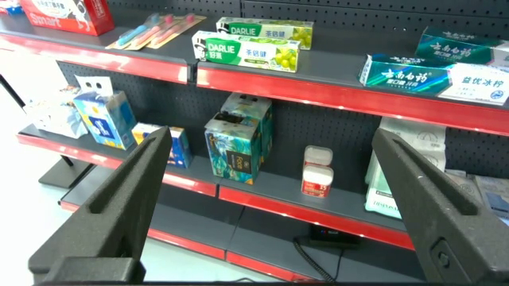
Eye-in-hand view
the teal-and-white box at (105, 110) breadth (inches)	5.9
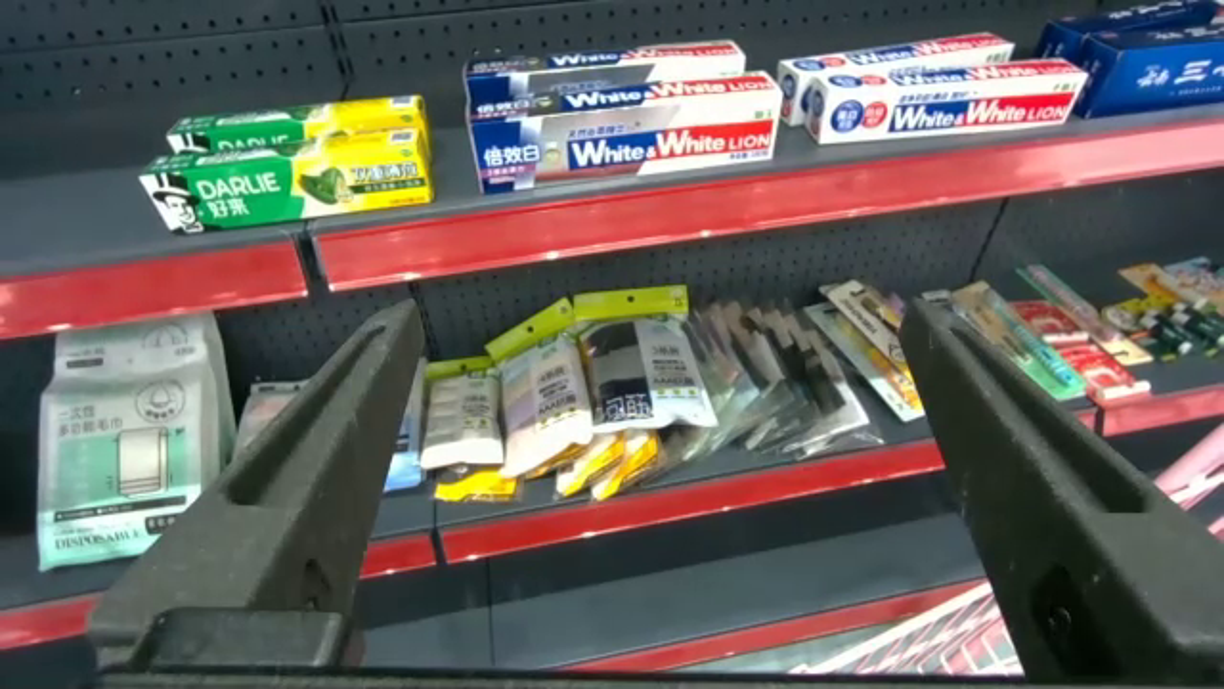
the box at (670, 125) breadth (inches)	2.5
